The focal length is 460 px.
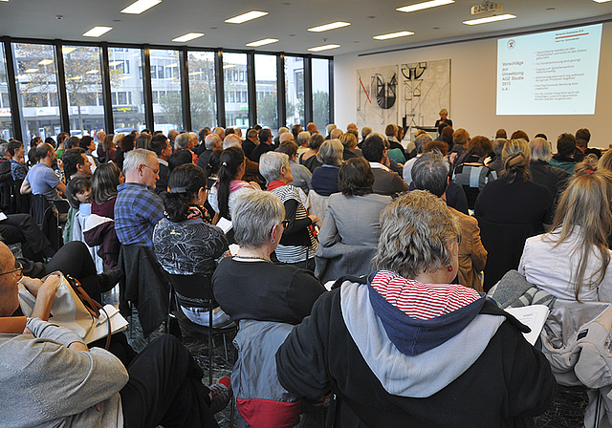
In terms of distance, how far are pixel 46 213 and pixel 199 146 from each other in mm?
3231

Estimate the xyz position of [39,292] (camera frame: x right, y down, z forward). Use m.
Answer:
(-1.19, 0.35, 2.07)

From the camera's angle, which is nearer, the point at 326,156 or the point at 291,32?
the point at 326,156

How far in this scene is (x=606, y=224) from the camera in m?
2.25

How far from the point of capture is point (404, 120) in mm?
13547

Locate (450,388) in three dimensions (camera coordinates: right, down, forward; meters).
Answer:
(0.38, 0.46, 1.21)

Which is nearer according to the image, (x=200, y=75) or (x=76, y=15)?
(x=76, y=15)

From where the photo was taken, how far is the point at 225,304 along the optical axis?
202 centimetres

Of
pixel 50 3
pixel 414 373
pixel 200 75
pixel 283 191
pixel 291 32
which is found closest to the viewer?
pixel 414 373

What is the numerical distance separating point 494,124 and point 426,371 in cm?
1176

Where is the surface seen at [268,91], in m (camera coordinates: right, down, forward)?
(-1.12, -3.64, 13.73)

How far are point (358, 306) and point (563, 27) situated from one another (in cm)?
1106

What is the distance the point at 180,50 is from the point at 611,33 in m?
9.79

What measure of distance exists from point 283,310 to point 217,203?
2.61 meters

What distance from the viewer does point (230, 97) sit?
13078 millimetres

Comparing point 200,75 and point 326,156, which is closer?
point 326,156

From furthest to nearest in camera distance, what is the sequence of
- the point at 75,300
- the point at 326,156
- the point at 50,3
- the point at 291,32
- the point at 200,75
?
the point at 200,75 → the point at 291,32 → the point at 50,3 → the point at 326,156 → the point at 75,300

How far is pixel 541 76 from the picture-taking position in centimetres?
1065

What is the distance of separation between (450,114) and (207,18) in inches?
277

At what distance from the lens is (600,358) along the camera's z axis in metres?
1.84

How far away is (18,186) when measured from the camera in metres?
6.27

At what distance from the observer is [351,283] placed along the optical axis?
141 cm

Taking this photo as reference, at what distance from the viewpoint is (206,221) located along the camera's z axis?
9.86 feet
